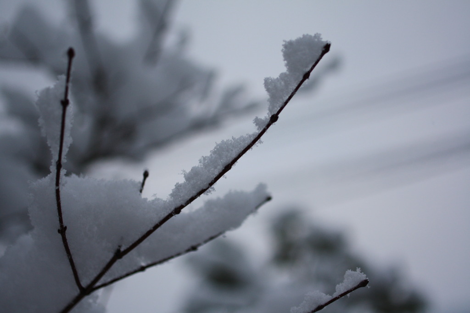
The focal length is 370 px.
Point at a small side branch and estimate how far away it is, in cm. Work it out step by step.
Pixel: (59, 168)
Endpoints: (69, 49), (80, 288)
Apparent span = sqrt((80 - 69)^2 + (288 - 49)^2) = 239 px
Real span ≈ 12.0 cm
Depth = focal length * real span / apparent span = 370 * 12.0 / 239 = 18.6 cm
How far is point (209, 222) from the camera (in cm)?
25.2
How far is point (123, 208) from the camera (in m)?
0.220
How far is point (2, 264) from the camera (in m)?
0.230
